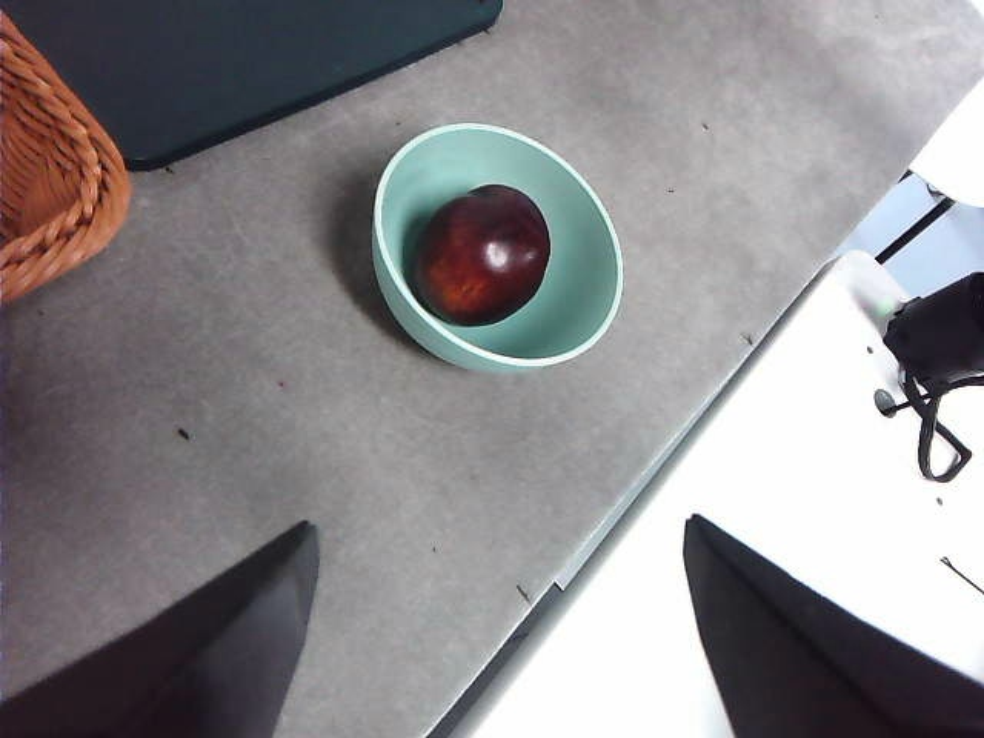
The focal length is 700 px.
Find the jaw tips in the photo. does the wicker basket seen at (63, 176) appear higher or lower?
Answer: higher
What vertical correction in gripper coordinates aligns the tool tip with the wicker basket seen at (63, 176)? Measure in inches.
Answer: 1.9in up
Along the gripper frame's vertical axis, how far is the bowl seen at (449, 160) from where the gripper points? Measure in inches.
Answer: 1.9in up
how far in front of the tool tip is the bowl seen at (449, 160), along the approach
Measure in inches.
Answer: 9.6in
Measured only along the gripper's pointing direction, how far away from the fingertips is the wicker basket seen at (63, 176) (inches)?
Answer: 5.6in
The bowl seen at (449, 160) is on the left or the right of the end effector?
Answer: left
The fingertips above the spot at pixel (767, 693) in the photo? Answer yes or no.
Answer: yes
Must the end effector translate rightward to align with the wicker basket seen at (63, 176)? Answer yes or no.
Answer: no
